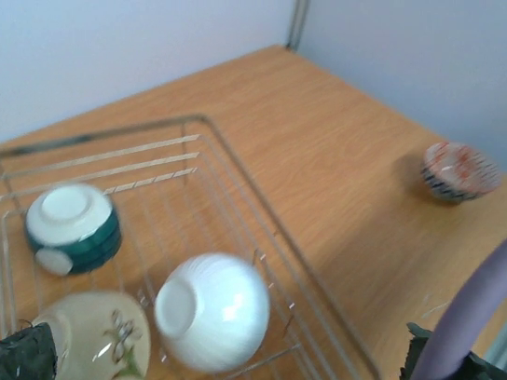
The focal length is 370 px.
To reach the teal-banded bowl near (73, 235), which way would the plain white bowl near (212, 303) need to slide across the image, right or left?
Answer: left
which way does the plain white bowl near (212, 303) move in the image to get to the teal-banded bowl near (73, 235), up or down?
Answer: up
